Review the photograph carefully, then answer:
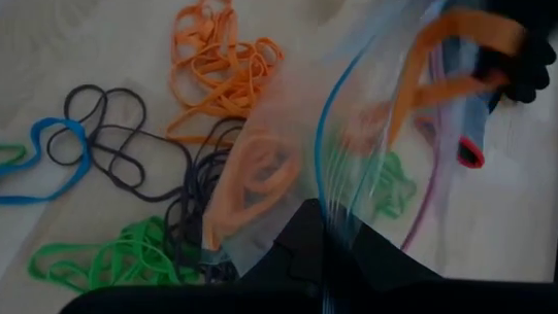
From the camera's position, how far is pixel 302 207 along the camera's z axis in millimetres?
94

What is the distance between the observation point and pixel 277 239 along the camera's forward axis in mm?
75

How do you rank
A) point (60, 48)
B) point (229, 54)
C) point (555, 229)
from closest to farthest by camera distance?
point (60, 48)
point (229, 54)
point (555, 229)

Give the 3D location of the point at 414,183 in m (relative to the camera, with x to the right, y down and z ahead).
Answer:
(0.130, 0.026, 0.318)

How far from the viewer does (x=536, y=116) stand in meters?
0.404

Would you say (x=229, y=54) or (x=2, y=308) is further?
(x=229, y=54)

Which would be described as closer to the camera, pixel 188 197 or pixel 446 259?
pixel 188 197

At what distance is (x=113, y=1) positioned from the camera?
0.818 ft

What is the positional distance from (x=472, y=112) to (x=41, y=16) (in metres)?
0.381

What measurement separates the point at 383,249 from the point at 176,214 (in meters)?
0.192

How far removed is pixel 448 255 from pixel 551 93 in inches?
11.18

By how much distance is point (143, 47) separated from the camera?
0.823 ft

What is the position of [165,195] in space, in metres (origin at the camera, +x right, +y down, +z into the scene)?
(-0.079, 0.027, 0.236)

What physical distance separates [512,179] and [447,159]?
9.8 cm

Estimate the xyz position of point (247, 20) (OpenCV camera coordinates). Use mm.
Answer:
(-27, -117, 285)

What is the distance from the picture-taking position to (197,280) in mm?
223

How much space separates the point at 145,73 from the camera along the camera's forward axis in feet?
0.813

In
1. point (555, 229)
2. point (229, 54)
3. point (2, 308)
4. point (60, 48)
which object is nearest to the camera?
point (2, 308)

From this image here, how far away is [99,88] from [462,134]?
32.7cm

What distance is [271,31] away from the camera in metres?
0.291

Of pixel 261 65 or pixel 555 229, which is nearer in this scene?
pixel 261 65

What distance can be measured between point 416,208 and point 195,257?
206 millimetres

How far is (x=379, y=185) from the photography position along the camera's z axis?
30.3 centimetres
